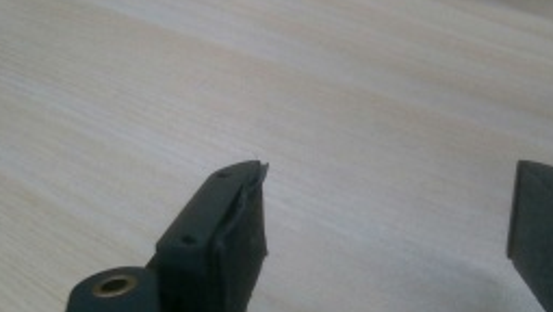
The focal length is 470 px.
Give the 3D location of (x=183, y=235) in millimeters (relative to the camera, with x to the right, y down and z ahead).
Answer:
(-13, 12, 71)

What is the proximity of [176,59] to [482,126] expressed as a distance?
11.9 centimetres

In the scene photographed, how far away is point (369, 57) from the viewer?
0.169 metres

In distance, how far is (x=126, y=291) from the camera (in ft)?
0.218

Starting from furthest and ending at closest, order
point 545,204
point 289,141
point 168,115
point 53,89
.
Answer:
point 53,89
point 168,115
point 289,141
point 545,204

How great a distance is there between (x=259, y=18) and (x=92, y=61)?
7.1 centimetres

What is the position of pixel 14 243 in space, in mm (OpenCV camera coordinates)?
(-86, 29, 170)

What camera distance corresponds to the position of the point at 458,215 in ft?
0.430

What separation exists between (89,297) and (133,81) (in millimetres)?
140

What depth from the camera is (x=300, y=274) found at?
0.137m

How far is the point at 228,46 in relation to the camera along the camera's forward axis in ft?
0.622

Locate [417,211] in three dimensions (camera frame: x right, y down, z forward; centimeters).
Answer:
(4.2, 1.6, 13.6)

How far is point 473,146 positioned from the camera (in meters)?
0.140

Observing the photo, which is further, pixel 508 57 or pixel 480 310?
pixel 508 57

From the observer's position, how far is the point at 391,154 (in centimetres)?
14.7

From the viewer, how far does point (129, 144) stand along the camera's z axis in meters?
0.178

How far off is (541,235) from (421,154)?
0.211ft

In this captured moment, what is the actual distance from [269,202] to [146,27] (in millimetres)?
103

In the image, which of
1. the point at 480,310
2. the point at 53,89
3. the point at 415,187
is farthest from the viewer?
the point at 53,89

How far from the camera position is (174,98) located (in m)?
0.183

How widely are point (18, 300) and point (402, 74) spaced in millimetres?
144

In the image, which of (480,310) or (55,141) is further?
(55,141)

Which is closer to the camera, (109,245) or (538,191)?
(538,191)
